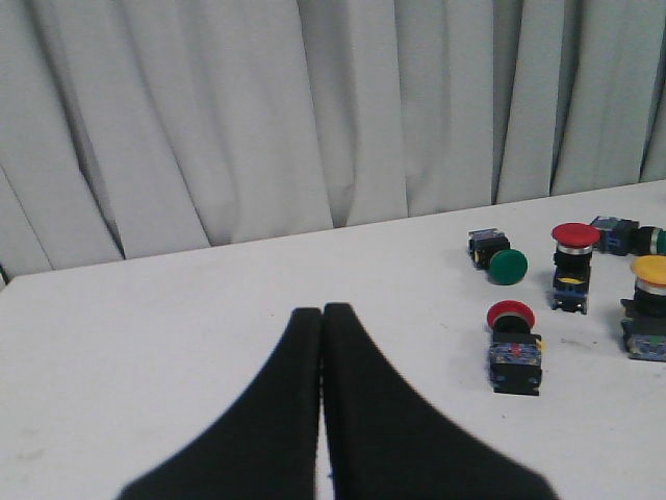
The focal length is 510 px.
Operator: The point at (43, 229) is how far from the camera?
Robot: Approximately 64.9 cm.
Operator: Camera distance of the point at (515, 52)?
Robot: Close to 61.0 cm.
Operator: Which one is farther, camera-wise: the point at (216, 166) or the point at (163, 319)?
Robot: My answer is the point at (216, 166).
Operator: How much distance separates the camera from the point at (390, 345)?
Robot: It's about 45.9 cm away.
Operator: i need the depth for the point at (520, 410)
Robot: The depth is 37.2 cm.
